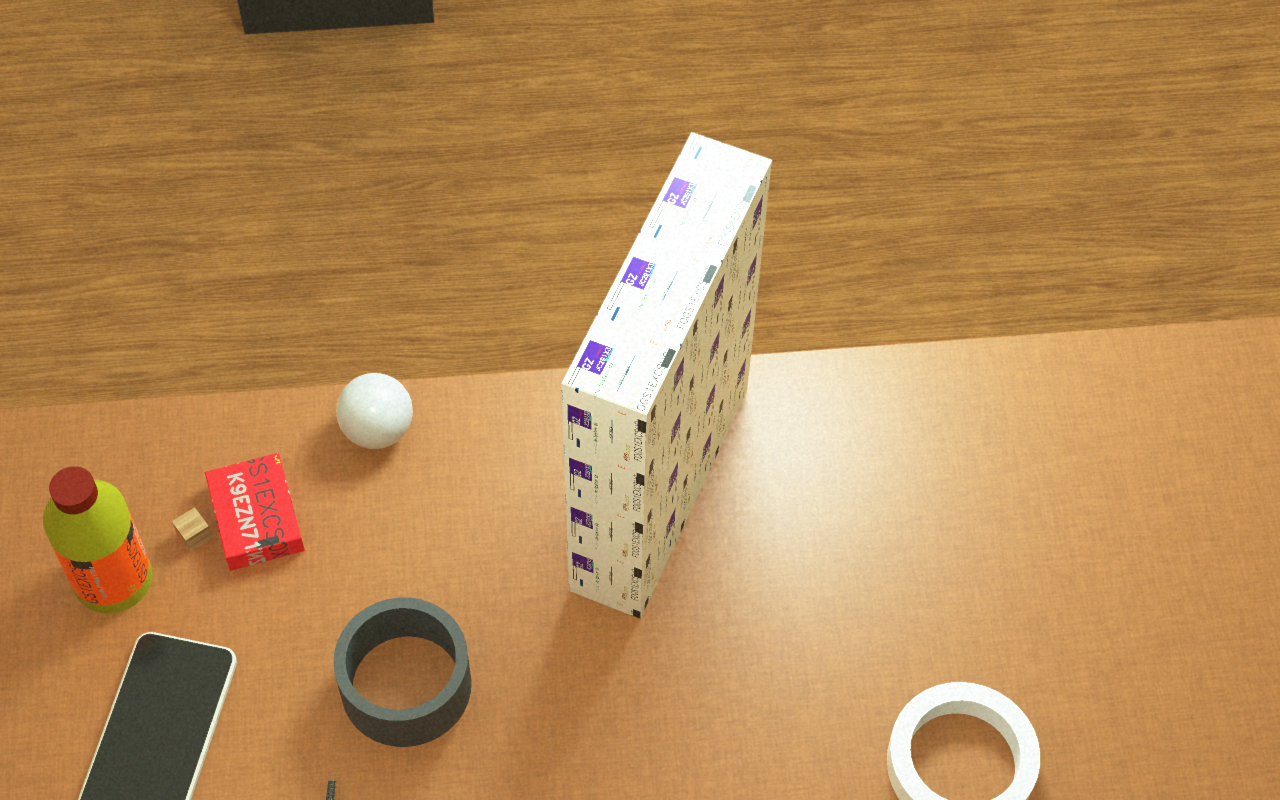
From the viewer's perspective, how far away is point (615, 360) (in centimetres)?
133.7

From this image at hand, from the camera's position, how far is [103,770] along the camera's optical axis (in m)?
1.50

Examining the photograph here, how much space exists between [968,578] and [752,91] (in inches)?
57.13

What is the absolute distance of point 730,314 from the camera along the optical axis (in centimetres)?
147.6

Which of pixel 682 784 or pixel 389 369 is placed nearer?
pixel 682 784

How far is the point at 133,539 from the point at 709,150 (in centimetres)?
48.8

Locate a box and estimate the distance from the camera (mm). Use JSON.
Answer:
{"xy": [662, 373], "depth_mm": 1333}

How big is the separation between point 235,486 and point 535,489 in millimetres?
221

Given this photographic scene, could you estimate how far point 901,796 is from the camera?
4.910 feet

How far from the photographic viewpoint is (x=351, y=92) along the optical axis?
2.92 meters

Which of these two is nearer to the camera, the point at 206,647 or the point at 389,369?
the point at 206,647

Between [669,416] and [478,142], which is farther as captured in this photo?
[478,142]

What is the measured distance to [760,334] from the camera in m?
2.73

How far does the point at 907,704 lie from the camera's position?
1.51 m

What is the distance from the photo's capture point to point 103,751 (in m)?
1.51

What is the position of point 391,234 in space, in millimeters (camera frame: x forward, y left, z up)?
(2806, 321, 214)

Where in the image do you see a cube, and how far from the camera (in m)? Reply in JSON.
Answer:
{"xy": [192, 529], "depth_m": 1.582}

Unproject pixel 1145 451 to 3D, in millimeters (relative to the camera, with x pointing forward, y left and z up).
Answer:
(1647, -383, -39)

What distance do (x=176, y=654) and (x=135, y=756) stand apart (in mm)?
79
